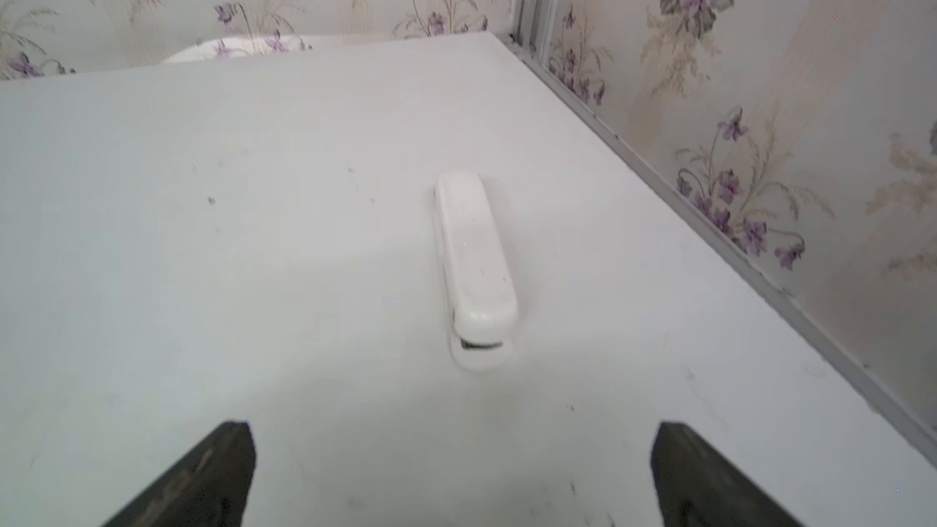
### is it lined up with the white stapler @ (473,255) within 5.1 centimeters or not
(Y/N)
Y

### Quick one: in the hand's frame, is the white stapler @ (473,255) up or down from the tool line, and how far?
2.0 centimeters down

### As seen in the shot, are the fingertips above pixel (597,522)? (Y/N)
Y

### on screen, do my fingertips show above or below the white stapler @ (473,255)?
below

